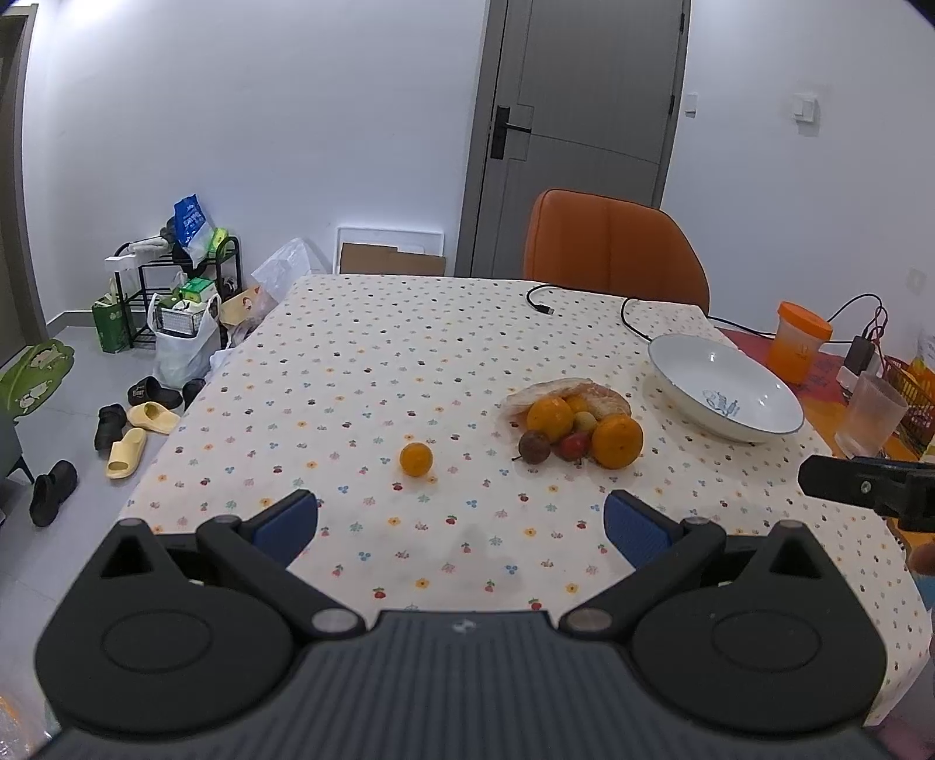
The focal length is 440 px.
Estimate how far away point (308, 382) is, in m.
0.386
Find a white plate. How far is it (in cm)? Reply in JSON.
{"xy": [712, 381], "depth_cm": 47.6}
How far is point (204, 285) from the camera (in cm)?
149.0
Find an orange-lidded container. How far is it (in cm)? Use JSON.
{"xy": [803, 331], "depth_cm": 49.5}
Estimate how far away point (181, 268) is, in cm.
160.9
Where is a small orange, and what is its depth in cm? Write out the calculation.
Position in the image: (615, 442)
Endpoints: (617, 414), (617, 468)
Size in the image = 468 - 414 = 54 px
Actual size ≈ 4.2 cm
Distance from the camera = focal length · actual size / size in the image = 440 · 4.2 / 54 = 34.2 cm
